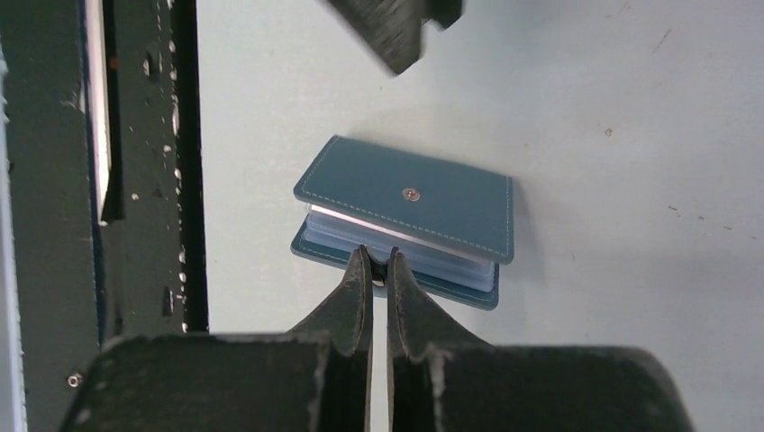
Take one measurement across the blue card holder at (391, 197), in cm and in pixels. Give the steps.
Real size ≈ 10.2 cm
Edge pixels: (296, 185), (512, 247)
Size in pixels = √((512 − 296)² + (247 − 185)²) = 225 px
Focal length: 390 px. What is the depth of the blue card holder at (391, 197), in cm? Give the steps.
Depth = focal length × real size ÷ size in pixels = 390 × 10.2 ÷ 225 = 17.7 cm
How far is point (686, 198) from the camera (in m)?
0.220
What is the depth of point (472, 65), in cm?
22.8
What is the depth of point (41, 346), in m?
0.259
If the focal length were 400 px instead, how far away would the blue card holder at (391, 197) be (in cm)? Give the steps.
Depth = focal length × real size ÷ size in pixels = 400 × 10.2 ÷ 225 = 18.1 cm
